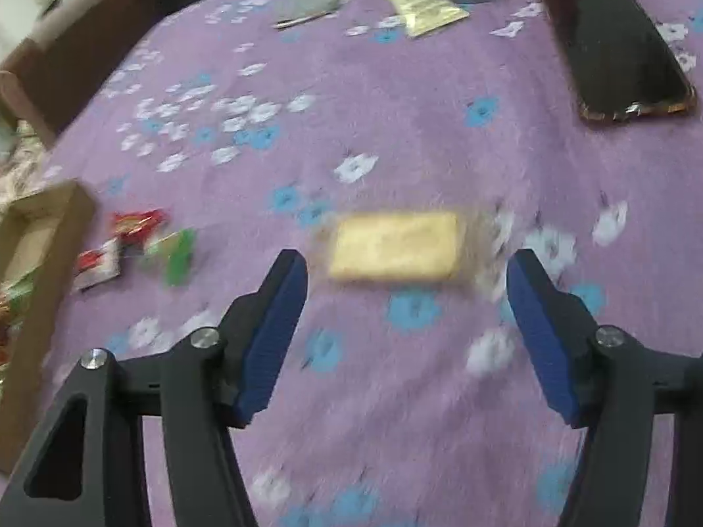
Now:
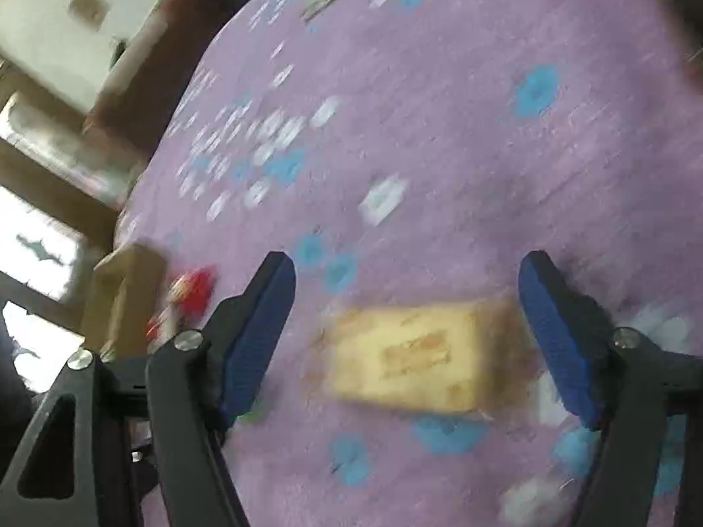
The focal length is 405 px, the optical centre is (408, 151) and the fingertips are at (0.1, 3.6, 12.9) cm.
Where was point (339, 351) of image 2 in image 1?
[344, 241]
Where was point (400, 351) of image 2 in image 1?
[397, 237]
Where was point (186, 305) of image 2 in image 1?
[127, 239]
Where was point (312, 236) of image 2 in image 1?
[287, 189]
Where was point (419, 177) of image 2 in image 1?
[388, 154]
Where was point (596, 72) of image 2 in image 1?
[524, 107]
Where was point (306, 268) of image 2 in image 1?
[282, 210]
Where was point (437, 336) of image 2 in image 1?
[424, 229]
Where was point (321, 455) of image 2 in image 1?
[298, 347]
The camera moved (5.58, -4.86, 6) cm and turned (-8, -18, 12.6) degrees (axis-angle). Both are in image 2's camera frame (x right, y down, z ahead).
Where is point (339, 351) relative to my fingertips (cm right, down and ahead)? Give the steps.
In image 1: (344, 241)
Lens distortion: too large to triangulate
Depth ~ 13.9 cm
Right of the camera ~ -2.6 cm
Down from the camera ~ 7.6 cm
Offset = (right, down, depth) - fingertips = (-2.6, 7.6, 13.9) - (0.1, 3.6, 12.9) = (-2.7, 4.0, 1.0) cm
Would the fingertips close on that exact spot? no
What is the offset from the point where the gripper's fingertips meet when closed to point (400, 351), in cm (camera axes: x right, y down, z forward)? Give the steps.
In image 1: (397, 237)
Lens distortion: too large to triangulate
Depth ~ 12.0 cm
Right of the camera ~ -0.3 cm
Down from the camera ~ 6.5 cm
Offset = (right, down, depth) - fingertips = (-0.3, 6.5, 12.0) - (0.1, 3.6, 12.9) = (-0.4, 2.9, -0.9) cm
Would the fingertips close on that exact spot? no
